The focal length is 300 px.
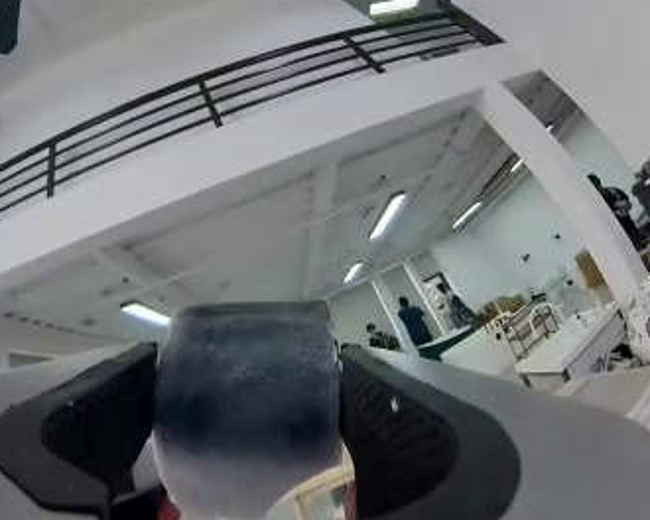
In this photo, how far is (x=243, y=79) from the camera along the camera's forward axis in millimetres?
2112

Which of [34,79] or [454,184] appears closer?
[34,79]

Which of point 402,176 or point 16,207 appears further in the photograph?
point 402,176

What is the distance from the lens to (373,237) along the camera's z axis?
4187mm

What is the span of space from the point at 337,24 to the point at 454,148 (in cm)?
193.5

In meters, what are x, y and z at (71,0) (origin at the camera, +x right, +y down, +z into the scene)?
(-2.982, -3.208, 1.908)

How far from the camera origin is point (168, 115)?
2.002 metres

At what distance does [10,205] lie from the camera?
1.522 meters

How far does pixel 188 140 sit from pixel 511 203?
22.498 ft

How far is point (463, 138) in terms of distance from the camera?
316.1 centimetres

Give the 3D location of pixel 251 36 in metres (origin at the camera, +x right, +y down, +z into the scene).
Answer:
(-0.660, -2.333, 2.502)

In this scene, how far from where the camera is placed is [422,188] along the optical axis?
4.157m

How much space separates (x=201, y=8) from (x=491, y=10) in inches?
121.60

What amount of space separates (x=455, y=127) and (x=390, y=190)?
39.43 inches

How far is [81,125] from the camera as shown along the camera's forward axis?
1.772 metres

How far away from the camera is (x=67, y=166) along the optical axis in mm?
1757

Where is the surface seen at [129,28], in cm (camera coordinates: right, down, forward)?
(-206.1, -257.1, 217.5)

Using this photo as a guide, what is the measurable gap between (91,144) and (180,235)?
1.130 m

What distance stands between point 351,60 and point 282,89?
73.7cm

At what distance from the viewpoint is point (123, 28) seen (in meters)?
2.174
